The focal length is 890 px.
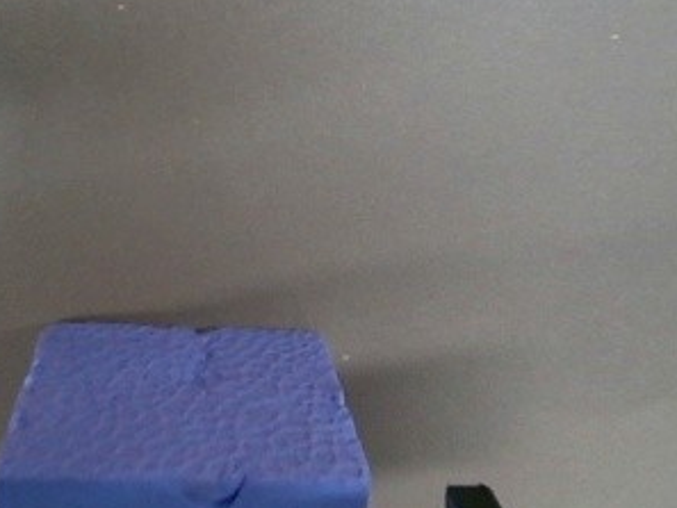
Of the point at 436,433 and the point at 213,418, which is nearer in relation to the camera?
the point at 213,418

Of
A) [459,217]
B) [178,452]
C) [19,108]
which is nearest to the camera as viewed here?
[178,452]

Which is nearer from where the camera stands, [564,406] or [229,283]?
[229,283]

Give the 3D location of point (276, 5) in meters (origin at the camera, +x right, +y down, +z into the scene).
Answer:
(-0.011, -0.044, 0.153)

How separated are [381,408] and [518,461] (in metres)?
0.03

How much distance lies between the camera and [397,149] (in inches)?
6.55

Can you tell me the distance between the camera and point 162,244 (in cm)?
16.5

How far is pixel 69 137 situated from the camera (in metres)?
0.16

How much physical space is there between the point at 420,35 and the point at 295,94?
25 mm

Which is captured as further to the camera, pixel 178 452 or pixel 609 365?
pixel 609 365

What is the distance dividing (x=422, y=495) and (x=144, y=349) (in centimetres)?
7.3

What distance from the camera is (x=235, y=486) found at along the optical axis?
0.400 ft

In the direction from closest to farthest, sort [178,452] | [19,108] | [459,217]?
[178,452] < [19,108] < [459,217]

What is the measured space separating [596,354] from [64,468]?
0.372ft

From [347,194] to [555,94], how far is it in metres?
0.04

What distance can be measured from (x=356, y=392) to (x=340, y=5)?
0.08 metres

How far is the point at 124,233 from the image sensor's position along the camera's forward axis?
0.16 meters

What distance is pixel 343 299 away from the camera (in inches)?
6.90

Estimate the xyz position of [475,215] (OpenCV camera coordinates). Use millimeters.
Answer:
(26, -8, 174)

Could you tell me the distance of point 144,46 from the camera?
152mm

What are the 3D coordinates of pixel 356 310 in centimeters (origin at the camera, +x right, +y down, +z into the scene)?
(0.3, 1.1, 17.7)

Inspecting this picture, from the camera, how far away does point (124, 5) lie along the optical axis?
0.489 ft

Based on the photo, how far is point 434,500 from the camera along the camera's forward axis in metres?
0.20
